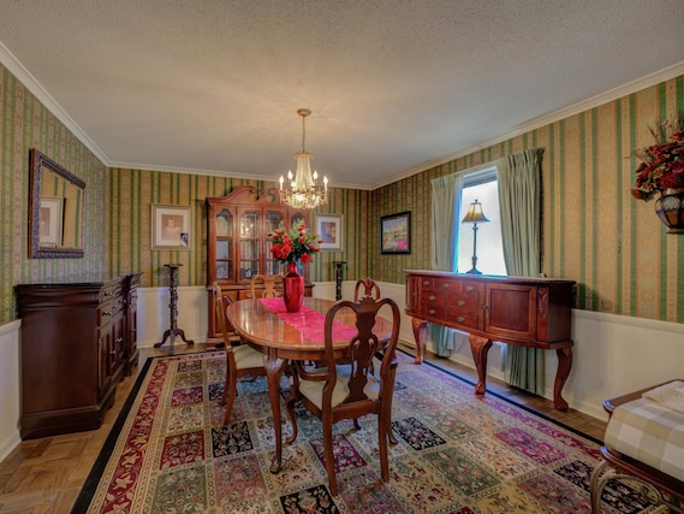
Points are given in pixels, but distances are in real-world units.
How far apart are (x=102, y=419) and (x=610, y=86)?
4.36m

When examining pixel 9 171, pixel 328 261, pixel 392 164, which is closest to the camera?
pixel 9 171

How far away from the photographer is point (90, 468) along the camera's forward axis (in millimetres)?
1734

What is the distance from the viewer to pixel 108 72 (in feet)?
6.47

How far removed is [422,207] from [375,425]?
2852mm

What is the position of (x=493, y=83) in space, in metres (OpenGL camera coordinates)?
(1.03, 1.19, -2.22)

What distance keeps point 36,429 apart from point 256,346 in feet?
5.46

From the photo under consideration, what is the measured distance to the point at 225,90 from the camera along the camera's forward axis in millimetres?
2213

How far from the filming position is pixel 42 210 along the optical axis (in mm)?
2228

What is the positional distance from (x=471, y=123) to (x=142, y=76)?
263 centimetres

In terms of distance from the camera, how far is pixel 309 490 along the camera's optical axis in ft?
5.40

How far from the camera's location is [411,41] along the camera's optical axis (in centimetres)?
175

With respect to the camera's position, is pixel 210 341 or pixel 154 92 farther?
pixel 210 341

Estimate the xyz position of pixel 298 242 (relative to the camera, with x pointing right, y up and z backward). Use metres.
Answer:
(-0.35, 0.11, -2.47)

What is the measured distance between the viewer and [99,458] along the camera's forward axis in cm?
183

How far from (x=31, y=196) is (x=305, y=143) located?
2.32m

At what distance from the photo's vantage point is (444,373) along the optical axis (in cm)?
332

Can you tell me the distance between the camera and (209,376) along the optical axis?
310cm

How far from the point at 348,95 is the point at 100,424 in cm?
297

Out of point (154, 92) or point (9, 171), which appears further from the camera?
point (154, 92)

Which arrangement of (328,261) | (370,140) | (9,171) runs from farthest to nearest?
(328,261) > (370,140) > (9,171)

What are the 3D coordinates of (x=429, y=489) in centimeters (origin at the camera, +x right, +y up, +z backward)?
(46, -123, -169)

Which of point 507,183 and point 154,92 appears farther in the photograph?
point 507,183
